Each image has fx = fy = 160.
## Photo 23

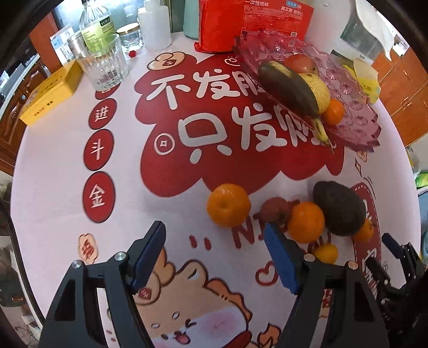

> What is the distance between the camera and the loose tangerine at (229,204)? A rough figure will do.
Its depth is about 140mm.
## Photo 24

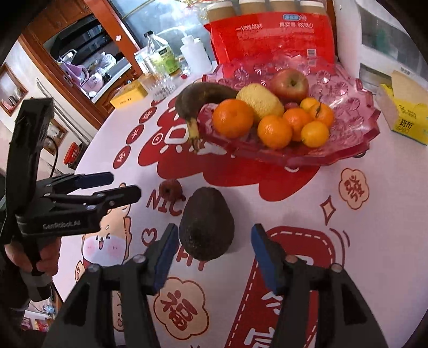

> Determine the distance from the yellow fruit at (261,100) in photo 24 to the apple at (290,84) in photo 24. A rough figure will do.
I'd say 82mm.
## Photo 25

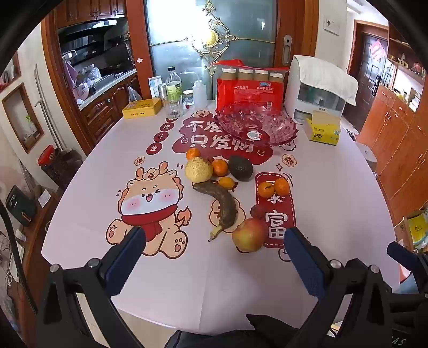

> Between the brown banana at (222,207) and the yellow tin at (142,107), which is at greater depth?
The yellow tin is more distant.
